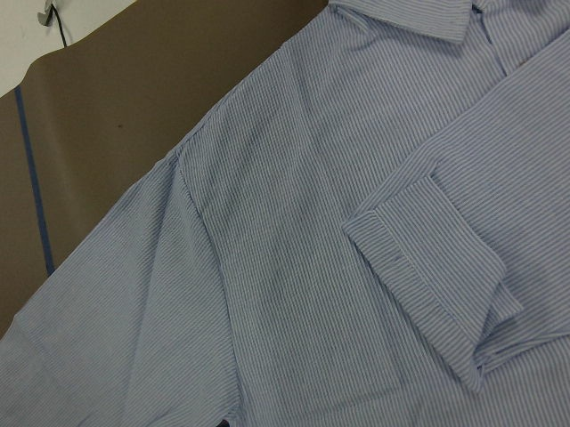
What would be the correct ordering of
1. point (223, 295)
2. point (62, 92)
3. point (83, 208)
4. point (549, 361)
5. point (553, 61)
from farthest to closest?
point (62, 92)
point (83, 208)
point (223, 295)
point (553, 61)
point (549, 361)

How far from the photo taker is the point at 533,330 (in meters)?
0.243

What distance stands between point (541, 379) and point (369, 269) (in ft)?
0.386

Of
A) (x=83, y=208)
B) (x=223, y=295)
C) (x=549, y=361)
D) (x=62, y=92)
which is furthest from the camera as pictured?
(x=62, y=92)

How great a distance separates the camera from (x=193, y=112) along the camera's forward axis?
0.363 m

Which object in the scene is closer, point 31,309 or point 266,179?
point 266,179

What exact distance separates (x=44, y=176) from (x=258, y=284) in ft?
0.872

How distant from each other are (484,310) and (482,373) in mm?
38

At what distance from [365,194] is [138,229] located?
0.202m

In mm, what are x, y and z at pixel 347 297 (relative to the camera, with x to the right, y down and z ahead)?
(43, 60, 287)

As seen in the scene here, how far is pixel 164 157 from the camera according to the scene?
0.366m

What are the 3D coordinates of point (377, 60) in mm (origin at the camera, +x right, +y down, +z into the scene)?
(68, -113, 307)

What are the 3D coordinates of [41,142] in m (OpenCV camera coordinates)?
(-0.255, -0.072, 0.428)

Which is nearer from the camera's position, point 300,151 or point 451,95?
point 451,95

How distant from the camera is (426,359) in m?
0.263

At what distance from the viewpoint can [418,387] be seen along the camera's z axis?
261 millimetres

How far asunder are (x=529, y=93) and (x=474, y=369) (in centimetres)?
17.5

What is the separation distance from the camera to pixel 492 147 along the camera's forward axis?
266mm

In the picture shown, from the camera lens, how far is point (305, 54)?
0.329 m

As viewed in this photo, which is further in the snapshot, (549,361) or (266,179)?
(266,179)

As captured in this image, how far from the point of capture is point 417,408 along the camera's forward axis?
0.257m

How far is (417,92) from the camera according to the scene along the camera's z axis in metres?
0.291

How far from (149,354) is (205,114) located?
209 mm
